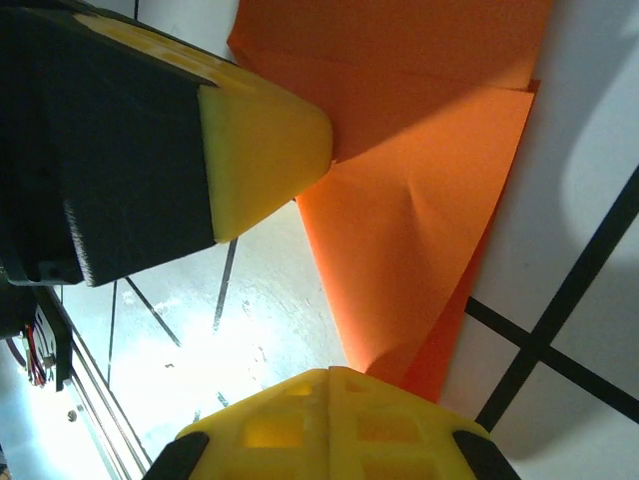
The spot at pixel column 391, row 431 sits 0.072 meters from the camera.
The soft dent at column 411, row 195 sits 0.093 meters from the camera.
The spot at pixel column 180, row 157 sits 0.081 meters from the camera.
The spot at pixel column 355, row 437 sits 0.063 meters from the camera.
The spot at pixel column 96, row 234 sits 0.087 meters from the camera.
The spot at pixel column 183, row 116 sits 0.077 meters from the camera.
